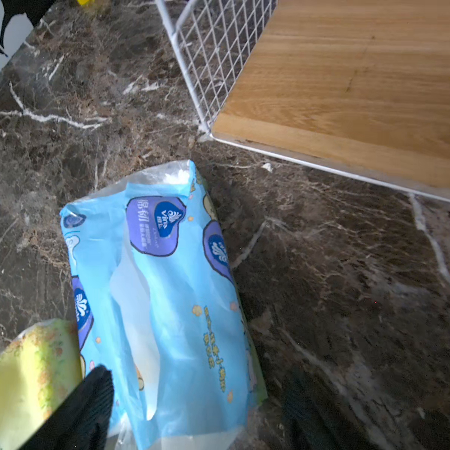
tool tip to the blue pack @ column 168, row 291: 43 millimeters
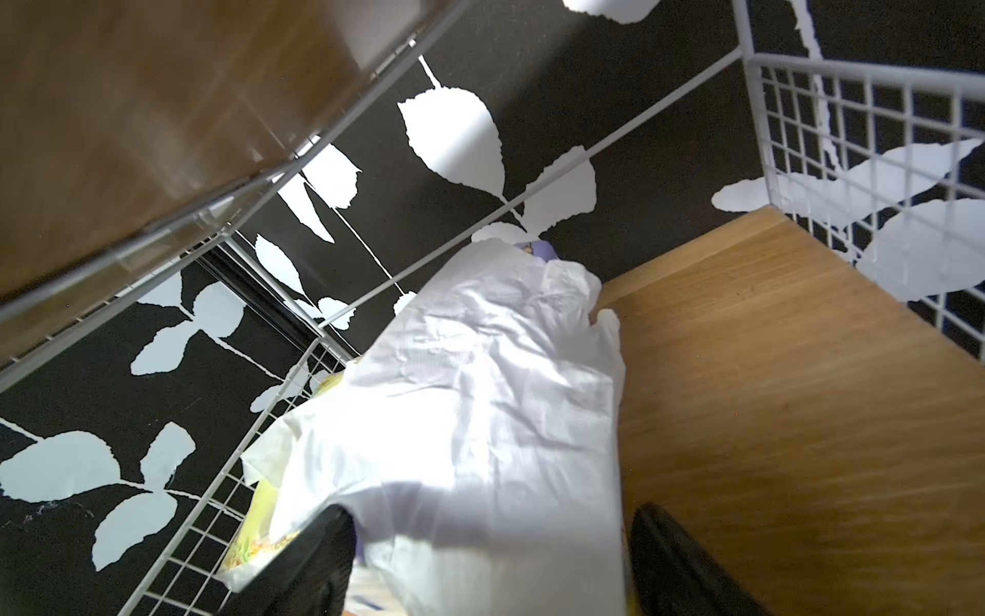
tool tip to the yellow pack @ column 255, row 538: 131 millimeters
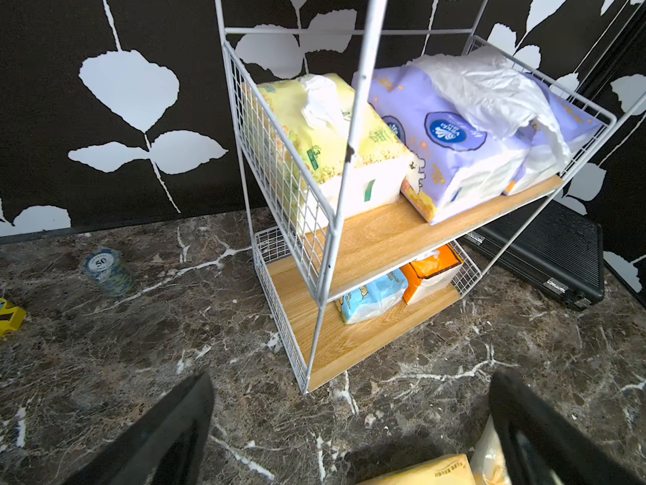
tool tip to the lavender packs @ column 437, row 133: 163 millimeters
